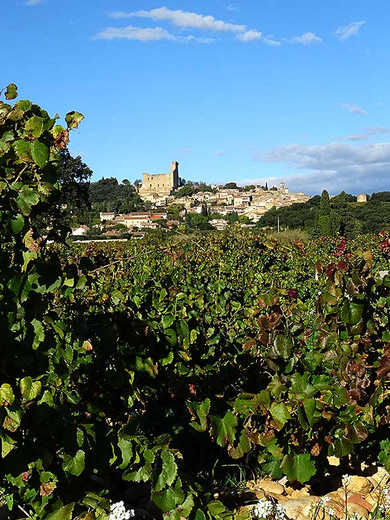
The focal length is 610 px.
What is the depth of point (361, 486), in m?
3.01
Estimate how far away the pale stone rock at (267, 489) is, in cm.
306.2
